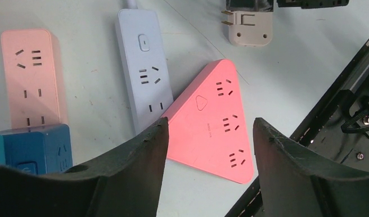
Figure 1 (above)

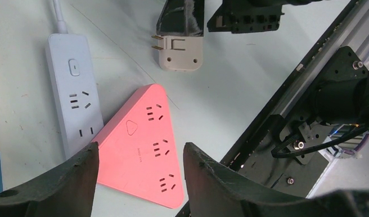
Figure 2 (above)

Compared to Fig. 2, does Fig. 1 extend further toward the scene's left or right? Left
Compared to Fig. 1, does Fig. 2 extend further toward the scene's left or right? Right
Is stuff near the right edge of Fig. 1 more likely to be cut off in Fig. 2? No
